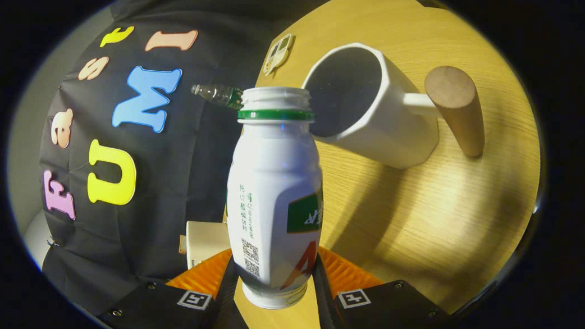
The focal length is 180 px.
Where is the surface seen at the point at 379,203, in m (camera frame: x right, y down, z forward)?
(0.099, 0.048, 0.186)

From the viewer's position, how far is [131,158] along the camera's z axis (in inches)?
21.54

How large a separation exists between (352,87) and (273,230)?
0.161m

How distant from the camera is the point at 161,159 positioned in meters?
0.616

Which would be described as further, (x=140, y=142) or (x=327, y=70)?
(x=140, y=142)

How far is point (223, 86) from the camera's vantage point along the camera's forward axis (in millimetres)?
439

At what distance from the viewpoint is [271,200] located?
0.081 meters

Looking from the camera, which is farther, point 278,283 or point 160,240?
point 160,240

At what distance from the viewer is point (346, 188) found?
22.8 cm

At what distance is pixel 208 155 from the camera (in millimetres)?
709

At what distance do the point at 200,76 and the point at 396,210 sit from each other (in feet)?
2.915

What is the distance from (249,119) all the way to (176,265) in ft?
3.108

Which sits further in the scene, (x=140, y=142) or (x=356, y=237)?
(x=140, y=142)

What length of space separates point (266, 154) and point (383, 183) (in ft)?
0.523

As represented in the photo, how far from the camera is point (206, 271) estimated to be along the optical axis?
3.49 inches

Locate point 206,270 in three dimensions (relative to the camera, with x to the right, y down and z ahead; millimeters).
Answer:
(-55, 78, 90)

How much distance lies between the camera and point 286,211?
0.275ft

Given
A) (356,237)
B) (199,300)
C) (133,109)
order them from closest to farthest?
(199,300) → (356,237) → (133,109)

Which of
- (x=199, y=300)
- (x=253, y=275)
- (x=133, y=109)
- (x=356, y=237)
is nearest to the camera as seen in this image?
(x=199, y=300)

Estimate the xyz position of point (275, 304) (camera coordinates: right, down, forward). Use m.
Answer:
(-0.011, 0.126, 0.103)

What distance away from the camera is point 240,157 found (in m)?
0.087

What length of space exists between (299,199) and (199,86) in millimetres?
491

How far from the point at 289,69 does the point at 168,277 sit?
1.124m
